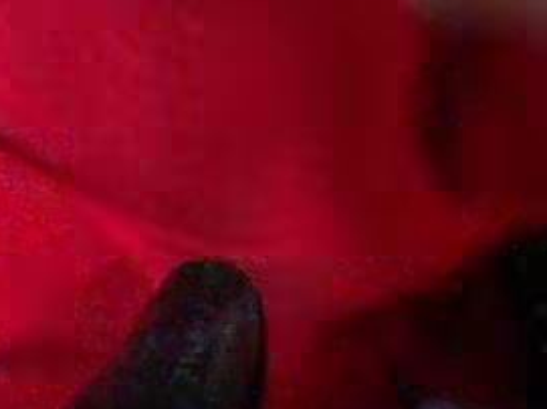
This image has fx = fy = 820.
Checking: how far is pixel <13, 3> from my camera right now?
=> Roughly 7.9 cm.
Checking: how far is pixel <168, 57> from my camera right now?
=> Roughly 8.0 cm.
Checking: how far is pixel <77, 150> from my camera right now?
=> Roughly 8.7 cm.
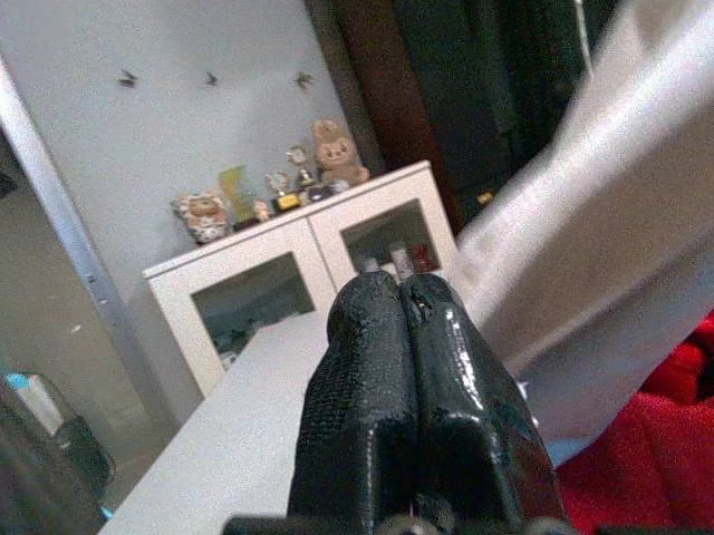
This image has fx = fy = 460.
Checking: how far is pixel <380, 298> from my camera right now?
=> Roughly 7.9 cm.
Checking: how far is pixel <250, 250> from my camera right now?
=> Roughly 100.5 cm.
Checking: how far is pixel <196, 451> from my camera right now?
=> Roughly 48.7 cm.
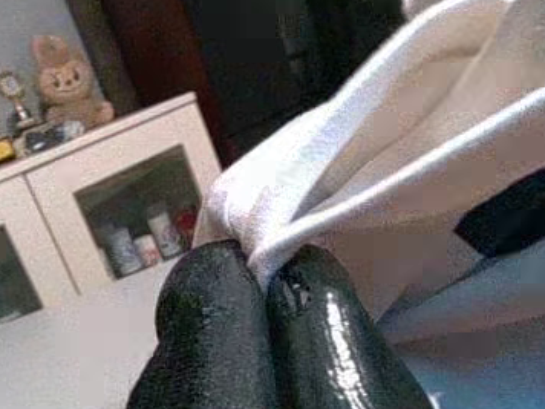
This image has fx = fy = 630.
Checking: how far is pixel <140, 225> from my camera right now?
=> Roughly 122.3 cm.
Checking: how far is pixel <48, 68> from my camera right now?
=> Roughly 132.4 cm.
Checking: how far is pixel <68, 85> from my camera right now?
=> Roughly 133.0 cm.
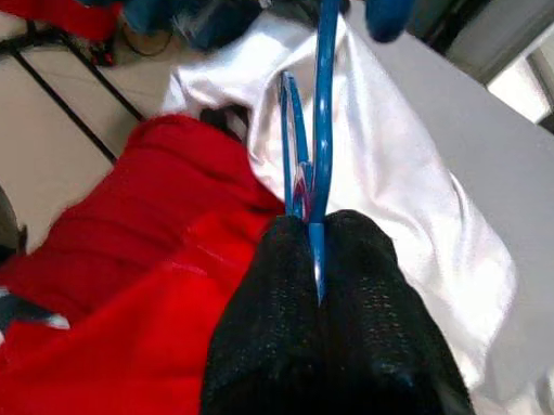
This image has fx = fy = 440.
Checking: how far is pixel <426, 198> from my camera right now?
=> Roughly 32.6 cm.
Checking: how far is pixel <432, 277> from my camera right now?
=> Roughly 31.4 cm.
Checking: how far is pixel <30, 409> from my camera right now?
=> Roughly 18.4 cm.
